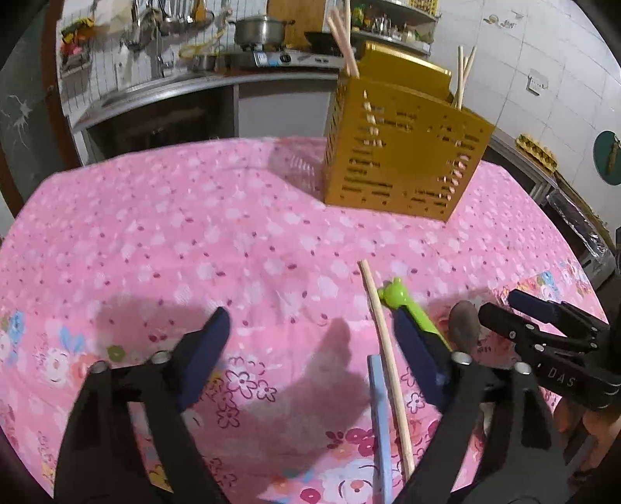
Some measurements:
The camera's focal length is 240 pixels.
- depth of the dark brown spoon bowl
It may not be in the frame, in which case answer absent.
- 15.3 centimeters
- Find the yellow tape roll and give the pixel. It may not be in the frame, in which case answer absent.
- absent
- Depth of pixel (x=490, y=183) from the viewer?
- 35.7 centimeters
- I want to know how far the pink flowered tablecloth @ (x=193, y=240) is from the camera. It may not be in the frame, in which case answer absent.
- 18.3 centimeters
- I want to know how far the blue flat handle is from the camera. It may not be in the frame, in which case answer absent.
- 11.6 centimeters
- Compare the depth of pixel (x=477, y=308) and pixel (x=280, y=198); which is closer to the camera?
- pixel (x=477, y=308)
